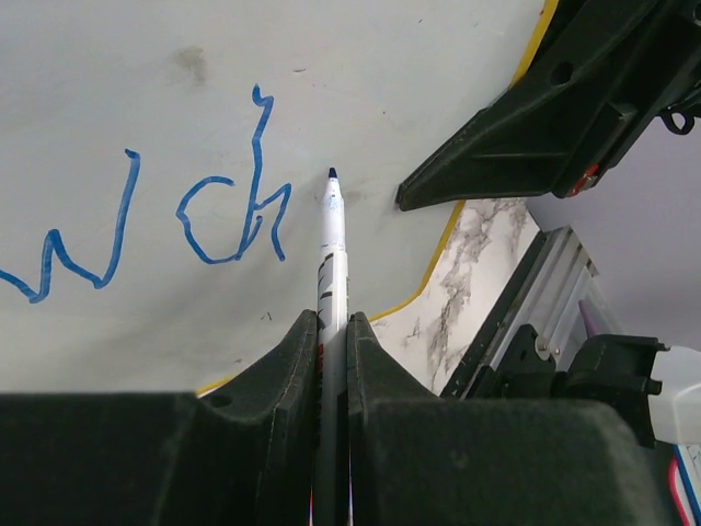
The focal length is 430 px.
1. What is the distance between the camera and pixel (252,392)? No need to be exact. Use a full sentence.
The z-distance from the camera to pixel (252,392) is 8 cm.
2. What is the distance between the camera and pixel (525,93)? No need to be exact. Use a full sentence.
The z-distance from the camera to pixel (525,93) is 17 cm.
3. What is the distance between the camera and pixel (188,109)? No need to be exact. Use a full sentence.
The z-distance from the camera to pixel (188,109) is 12 cm.
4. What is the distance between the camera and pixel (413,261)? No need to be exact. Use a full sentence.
The z-distance from the camera to pixel (413,261) is 25 cm.
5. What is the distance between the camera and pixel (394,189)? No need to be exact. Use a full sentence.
The z-distance from the camera to pixel (394,189) is 19 cm.
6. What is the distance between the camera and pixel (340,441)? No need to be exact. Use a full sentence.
The z-distance from the camera to pixel (340,441) is 11 cm.
